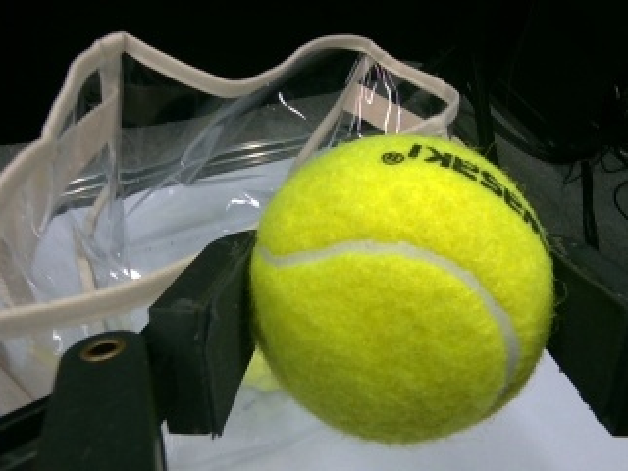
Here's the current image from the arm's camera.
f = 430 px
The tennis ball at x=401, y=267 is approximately 2in in width.
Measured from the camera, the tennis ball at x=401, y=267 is 3in away.
